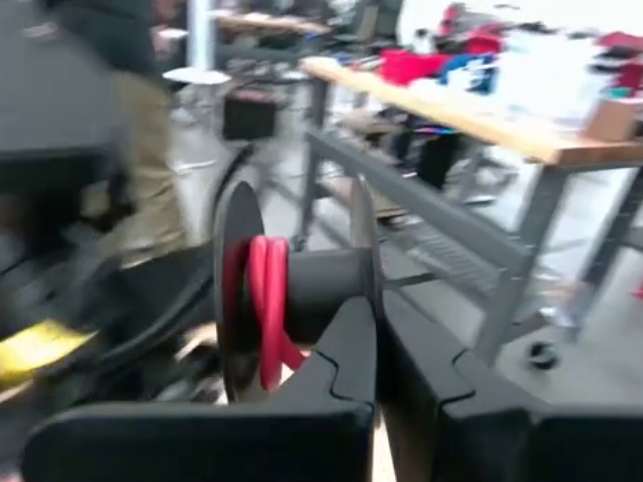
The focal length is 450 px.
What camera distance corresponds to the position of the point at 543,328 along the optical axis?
1.460 meters

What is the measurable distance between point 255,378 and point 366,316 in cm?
4.9

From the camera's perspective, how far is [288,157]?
12.491 feet

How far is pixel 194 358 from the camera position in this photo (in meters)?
0.250

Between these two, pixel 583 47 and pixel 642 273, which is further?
pixel 642 273

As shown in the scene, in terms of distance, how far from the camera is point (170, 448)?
0.112 feet

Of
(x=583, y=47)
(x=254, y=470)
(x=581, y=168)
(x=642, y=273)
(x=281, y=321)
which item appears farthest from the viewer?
(x=642, y=273)

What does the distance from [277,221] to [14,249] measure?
2553 mm

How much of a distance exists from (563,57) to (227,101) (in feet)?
10.219

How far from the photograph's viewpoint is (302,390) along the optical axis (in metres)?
0.061

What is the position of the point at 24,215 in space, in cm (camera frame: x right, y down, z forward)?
(-12.1, -1.0, 18.2)

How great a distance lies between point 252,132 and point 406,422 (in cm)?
401.2

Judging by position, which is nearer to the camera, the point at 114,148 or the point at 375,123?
the point at 114,148

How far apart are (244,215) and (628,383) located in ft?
7.094

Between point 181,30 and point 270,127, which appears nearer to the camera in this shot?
point 181,30

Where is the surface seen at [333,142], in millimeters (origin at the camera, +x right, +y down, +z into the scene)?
(55, -433, 1949)

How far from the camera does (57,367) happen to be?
0.177 m

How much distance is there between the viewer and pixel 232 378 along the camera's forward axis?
0.109 m

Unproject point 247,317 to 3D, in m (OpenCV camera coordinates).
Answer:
(-0.020, 0.021, 0.121)

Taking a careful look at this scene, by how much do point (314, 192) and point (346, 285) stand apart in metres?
2.063

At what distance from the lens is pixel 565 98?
1.060 m

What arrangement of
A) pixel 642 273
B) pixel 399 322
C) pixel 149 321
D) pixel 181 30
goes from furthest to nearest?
pixel 181 30, pixel 642 273, pixel 149 321, pixel 399 322

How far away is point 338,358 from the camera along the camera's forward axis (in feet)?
0.231
